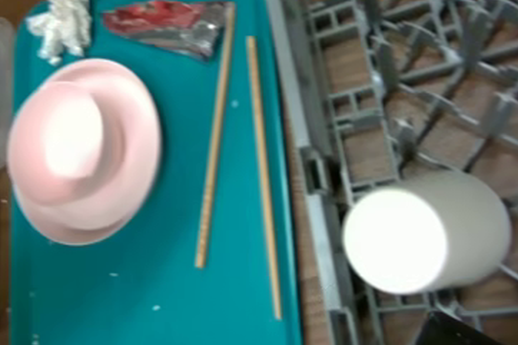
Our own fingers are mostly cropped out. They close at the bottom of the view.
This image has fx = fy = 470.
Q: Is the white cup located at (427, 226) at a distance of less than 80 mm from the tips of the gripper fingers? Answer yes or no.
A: no
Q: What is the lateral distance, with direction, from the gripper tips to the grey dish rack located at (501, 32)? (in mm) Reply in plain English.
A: 214 mm right or so.
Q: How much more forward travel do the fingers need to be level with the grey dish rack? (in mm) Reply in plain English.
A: Something like 266 mm.
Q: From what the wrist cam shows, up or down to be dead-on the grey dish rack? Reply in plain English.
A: The gripper should go up.
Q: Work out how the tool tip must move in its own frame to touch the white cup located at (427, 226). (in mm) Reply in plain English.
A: It's 115 mm right, 53 mm down and 127 mm forward in the gripper's frame.
